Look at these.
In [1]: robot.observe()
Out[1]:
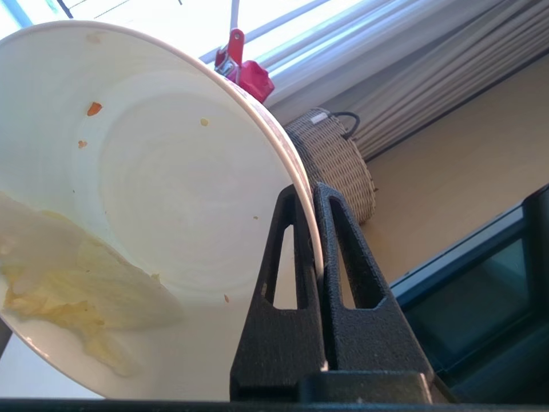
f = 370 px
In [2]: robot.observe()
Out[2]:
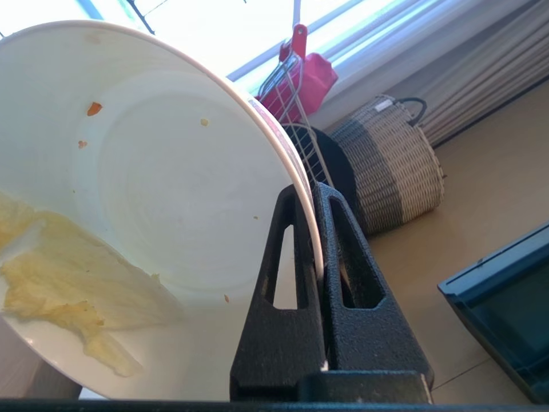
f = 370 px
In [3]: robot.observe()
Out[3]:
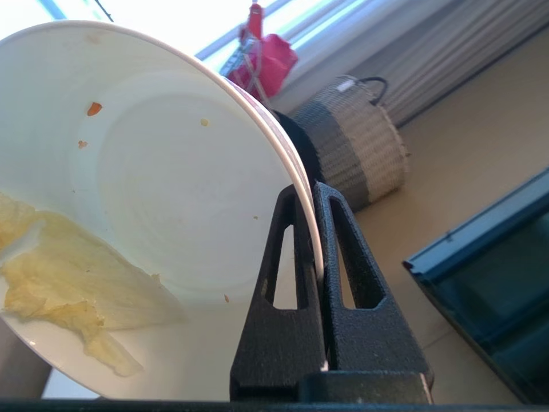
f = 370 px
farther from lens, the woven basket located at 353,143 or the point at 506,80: the point at 506,80
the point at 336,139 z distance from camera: 3.6 feet
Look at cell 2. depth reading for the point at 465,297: 2.5 feet
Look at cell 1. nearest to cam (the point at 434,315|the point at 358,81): the point at 434,315
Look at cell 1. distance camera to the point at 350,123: 3.9 feet
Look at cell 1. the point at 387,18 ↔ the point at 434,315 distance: 3.9 feet
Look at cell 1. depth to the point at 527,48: 5.3 feet
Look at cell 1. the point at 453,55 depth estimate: 5.0 feet
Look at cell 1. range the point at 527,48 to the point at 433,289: 4.7 feet
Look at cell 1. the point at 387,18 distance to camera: 4.7 feet
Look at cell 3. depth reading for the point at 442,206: 3.4 feet
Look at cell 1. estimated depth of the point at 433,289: 2.6 feet
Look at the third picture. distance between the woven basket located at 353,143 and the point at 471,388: 2.2 feet
